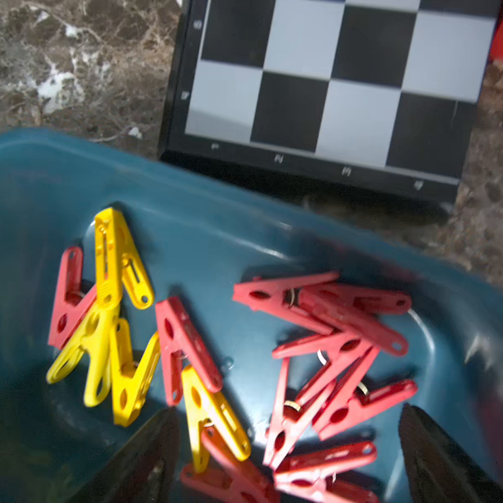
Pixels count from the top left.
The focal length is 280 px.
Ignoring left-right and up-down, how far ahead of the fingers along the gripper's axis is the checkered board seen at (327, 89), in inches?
Around 3.3 inches to go.
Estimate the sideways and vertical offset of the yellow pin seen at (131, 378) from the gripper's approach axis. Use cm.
The in-plane displacement from the gripper axis to the yellow pin seen at (131, 378) amounts to 8.8 centimeters to the left and 4.1 centimeters down.
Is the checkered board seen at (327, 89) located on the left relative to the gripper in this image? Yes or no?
no
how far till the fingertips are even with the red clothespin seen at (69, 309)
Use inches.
2.8 inches.
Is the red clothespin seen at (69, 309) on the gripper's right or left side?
Looks like left.
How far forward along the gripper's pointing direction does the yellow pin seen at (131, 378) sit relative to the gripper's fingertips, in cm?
Roughly 5.3 centimeters ahead of the tips.
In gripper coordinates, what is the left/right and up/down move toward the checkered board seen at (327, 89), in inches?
It's 0.7 inches to the right and 3.7 inches up in the gripper's frame.
